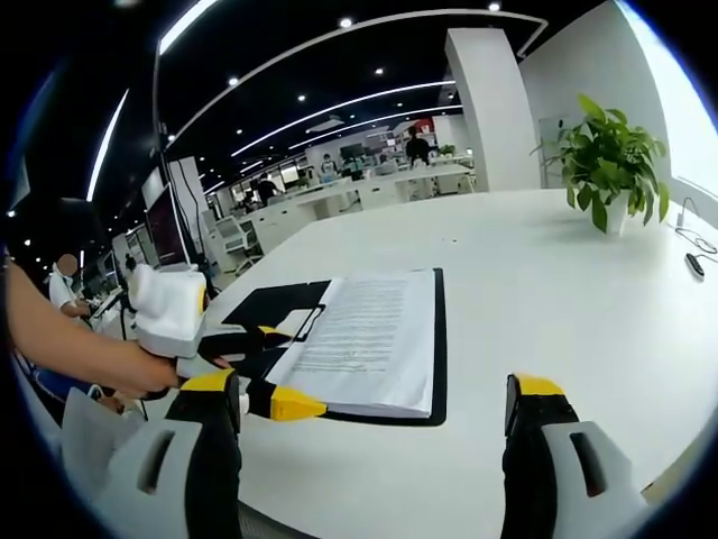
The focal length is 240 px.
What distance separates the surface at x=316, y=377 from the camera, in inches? Somewhere near 10.6 inches.
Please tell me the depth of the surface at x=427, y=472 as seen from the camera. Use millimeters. 147 millimeters or so.
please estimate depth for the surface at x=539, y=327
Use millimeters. Close to 250 millimeters.
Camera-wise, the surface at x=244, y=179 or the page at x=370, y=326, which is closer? Should be the page at x=370, y=326.
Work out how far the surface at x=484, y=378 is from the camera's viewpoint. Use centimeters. Depth: 21.9 centimeters.
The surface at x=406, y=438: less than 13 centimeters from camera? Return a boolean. false
